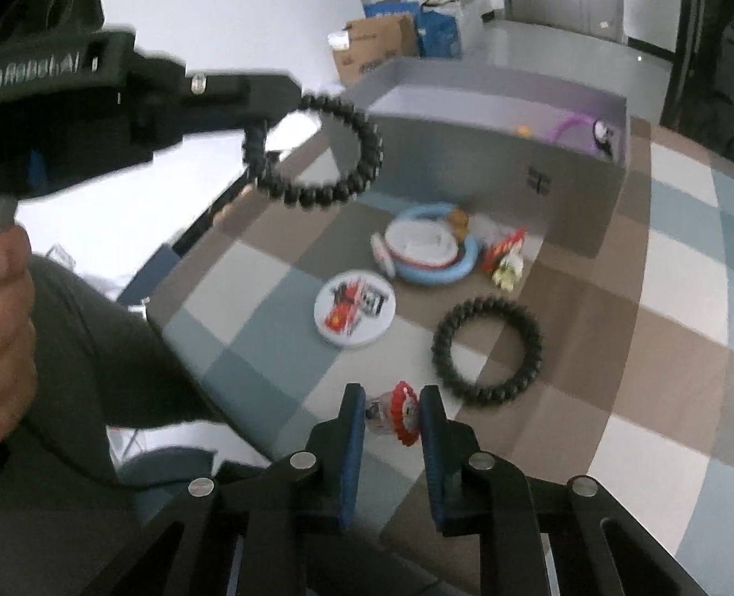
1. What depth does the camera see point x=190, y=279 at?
about 23cm
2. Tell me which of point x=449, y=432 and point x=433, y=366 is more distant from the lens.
point x=433, y=366
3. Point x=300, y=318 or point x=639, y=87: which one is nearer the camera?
point x=300, y=318
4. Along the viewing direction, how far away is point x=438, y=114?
about 25cm
